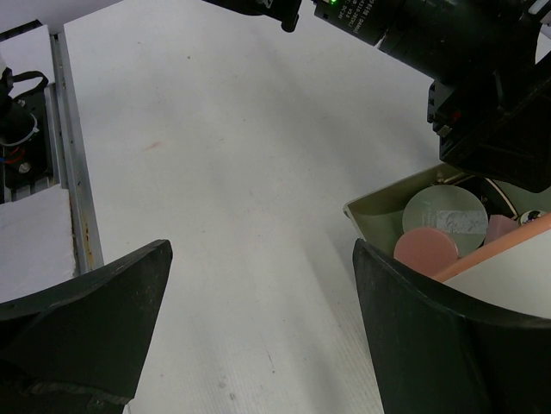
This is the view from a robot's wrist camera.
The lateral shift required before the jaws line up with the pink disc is 5.8 inches to the right.
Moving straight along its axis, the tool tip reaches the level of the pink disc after 3.7 inches.
